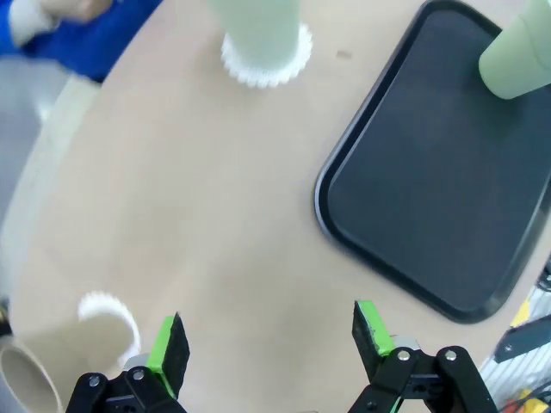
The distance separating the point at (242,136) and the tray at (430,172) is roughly 7.8 in.
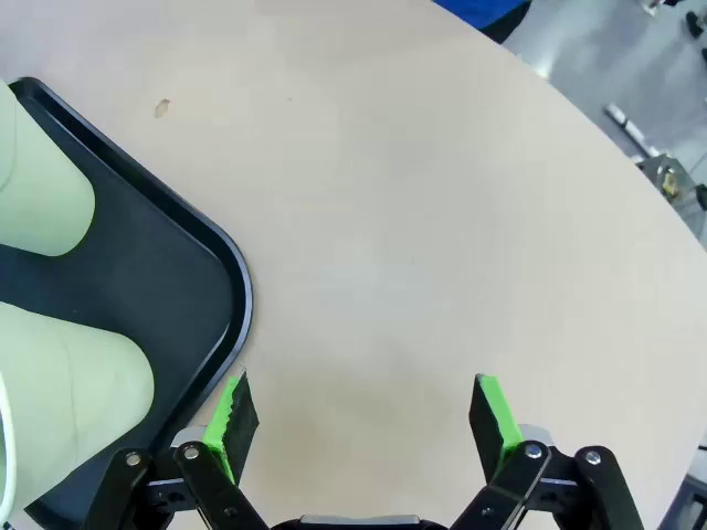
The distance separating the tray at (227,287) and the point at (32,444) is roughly 6.4 in.
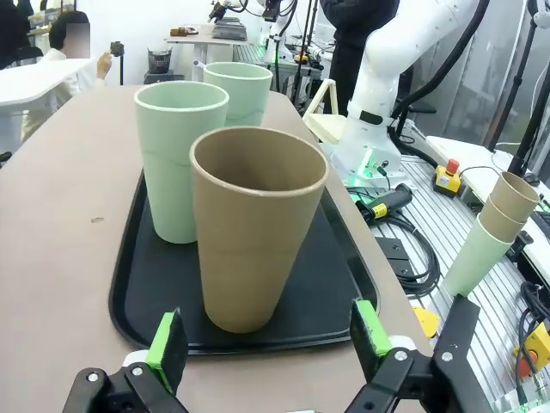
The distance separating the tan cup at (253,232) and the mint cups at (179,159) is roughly 4.9 in.
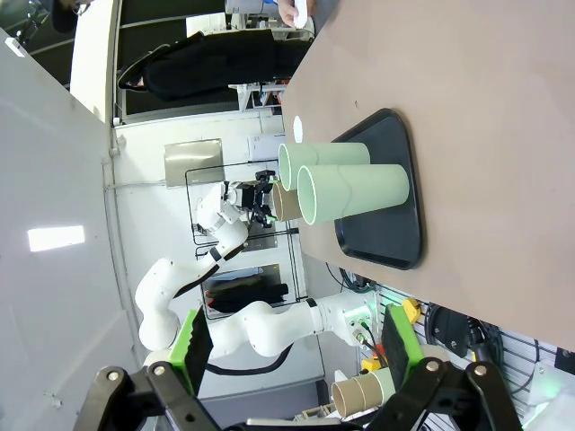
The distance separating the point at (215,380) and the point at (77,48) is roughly 197.3 in.
